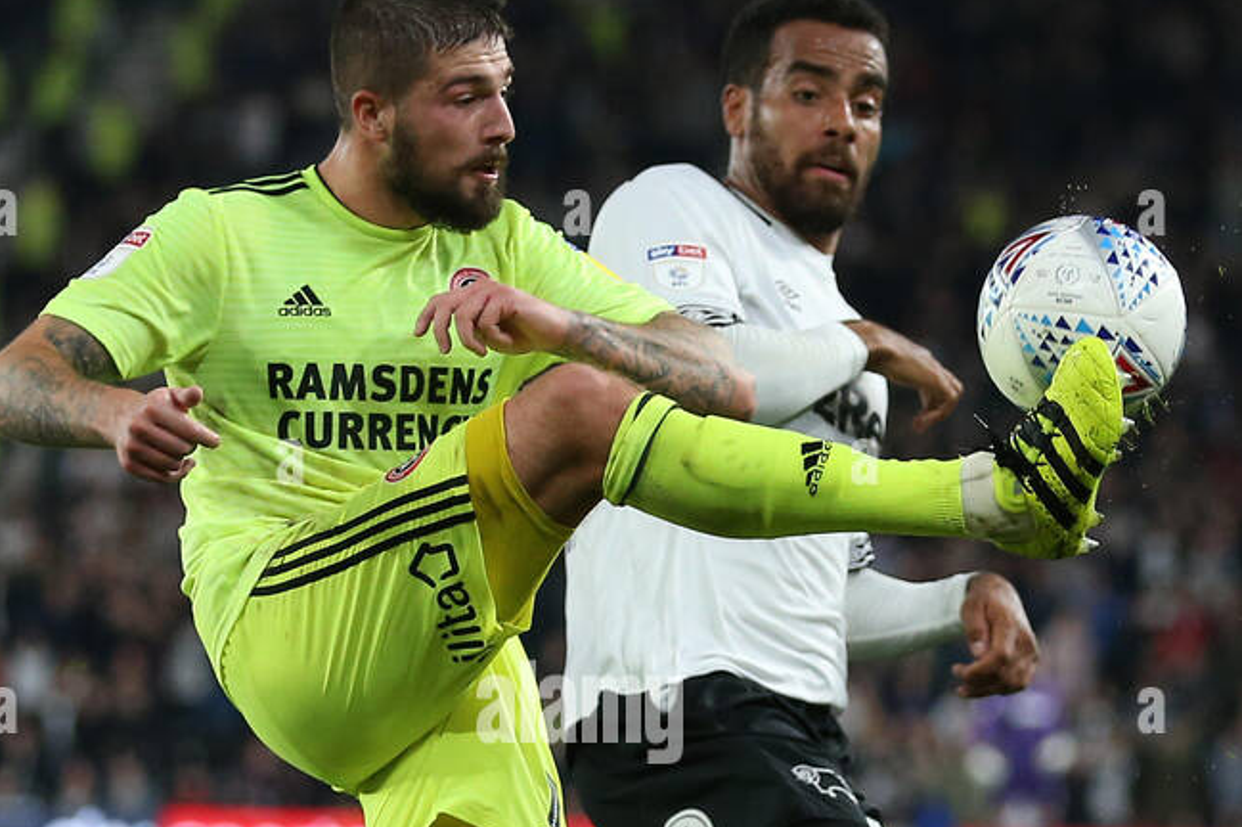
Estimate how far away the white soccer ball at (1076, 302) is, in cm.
510.5
